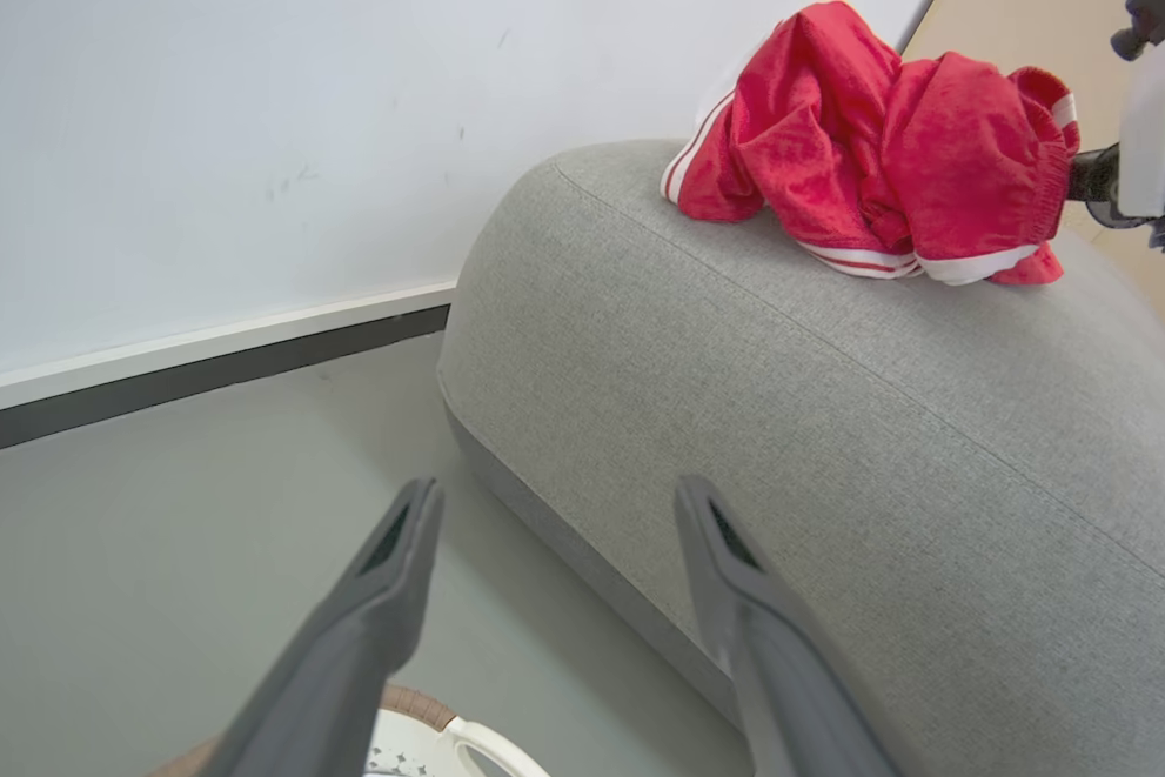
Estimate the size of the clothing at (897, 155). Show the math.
True size: about 19.1 cm
Opposite edges: (723, 97), (1060, 210)
Apparent size = sqrt((1060 - 723)^2 + (210 - 97)^2) = 355 px
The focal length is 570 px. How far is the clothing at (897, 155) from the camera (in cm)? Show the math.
Distance = focal length * true size / apparent size = 570 * 19.1 / 355 = 30.7 cm
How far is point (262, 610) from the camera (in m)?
0.440
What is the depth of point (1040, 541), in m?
0.276
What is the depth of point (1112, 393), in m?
0.323
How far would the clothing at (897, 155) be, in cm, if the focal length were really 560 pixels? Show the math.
Distance = focal length * true size / apparent size = 560 * 19.1 / 355 = 30.1 cm
